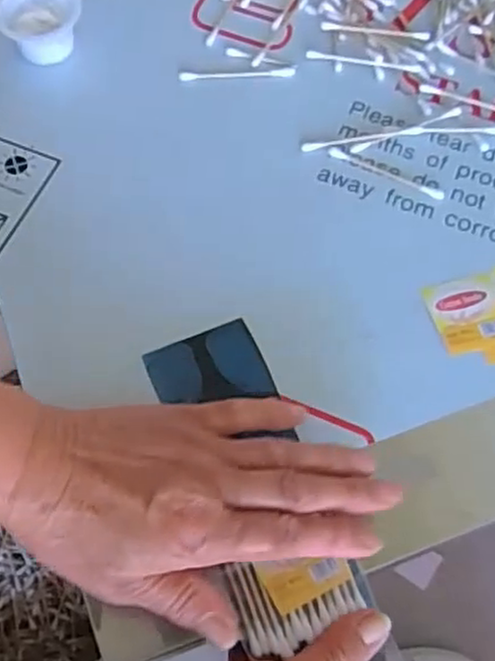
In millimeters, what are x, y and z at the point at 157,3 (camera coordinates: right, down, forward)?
(-63, -224, 490)

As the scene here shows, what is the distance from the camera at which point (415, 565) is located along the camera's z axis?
0.754 m

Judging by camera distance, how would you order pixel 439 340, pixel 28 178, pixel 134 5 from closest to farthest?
1. pixel 439 340
2. pixel 28 178
3. pixel 134 5

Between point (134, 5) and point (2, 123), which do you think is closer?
point (2, 123)

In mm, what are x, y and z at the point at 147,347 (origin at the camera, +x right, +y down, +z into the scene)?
(-55, 10, 377)

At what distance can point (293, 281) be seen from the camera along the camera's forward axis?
15.86 inches

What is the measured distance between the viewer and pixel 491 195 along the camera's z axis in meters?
0.427

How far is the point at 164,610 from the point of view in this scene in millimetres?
285

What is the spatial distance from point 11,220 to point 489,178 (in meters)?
0.287

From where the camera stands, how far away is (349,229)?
16.36 inches

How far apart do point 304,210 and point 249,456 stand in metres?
0.172

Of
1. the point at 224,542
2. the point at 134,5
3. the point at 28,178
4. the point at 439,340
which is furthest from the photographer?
the point at 134,5

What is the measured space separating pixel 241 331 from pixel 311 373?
0.146 ft

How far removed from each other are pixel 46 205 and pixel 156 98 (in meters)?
0.102

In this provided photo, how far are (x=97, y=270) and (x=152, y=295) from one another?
36mm

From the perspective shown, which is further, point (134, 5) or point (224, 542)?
point (134, 5)

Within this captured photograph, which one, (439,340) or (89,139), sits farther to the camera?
(89,139)

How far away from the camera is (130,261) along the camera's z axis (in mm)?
407

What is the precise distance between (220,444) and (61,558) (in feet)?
0.276

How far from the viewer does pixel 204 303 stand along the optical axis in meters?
0.395

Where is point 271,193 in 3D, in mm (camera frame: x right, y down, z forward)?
(14, -82, 426)

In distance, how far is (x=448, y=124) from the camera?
44.3cm

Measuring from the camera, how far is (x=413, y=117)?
0.452 m
